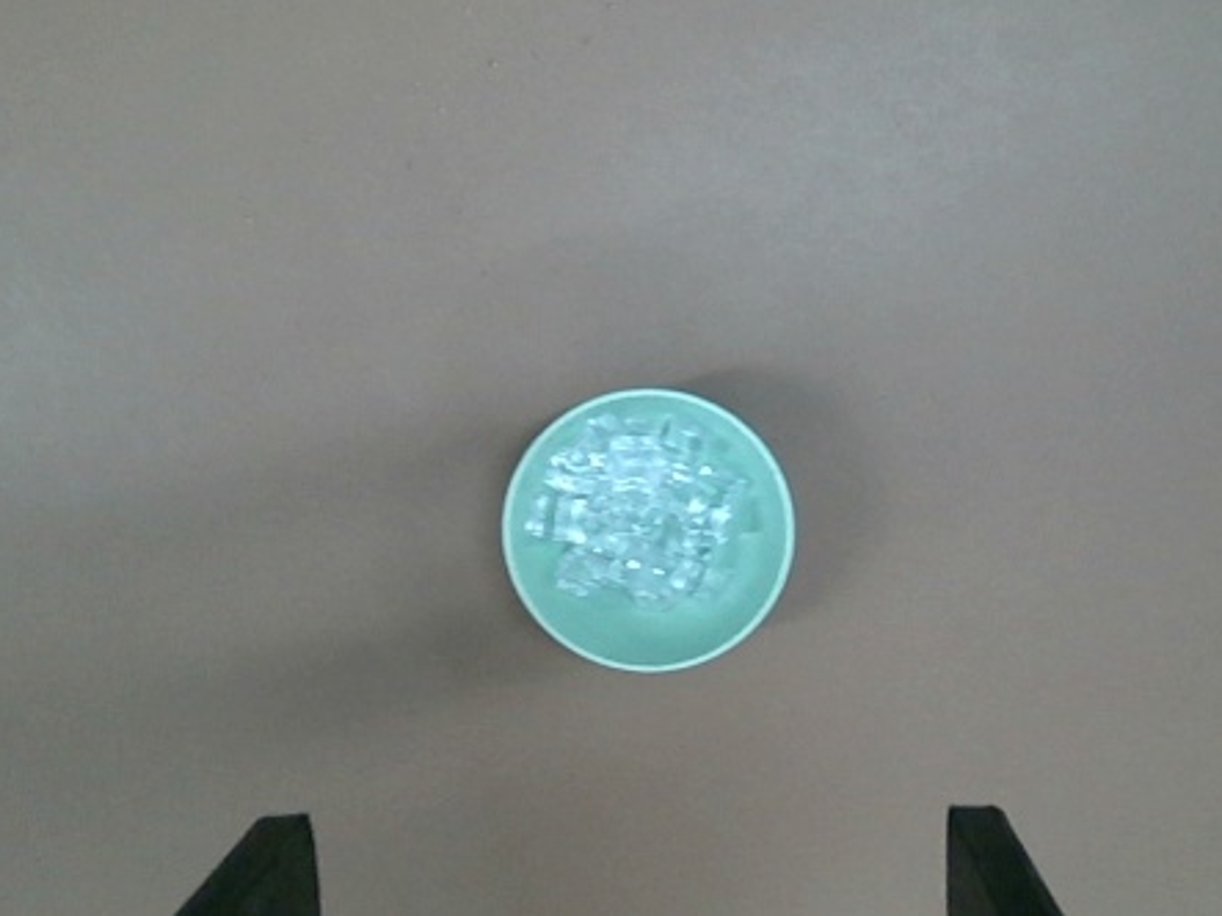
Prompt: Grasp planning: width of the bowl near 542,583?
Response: Just about 13.6 cm.

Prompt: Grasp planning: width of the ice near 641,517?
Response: Just about 9.7 cm.

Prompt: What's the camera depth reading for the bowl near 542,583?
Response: Around 51.4 cm.

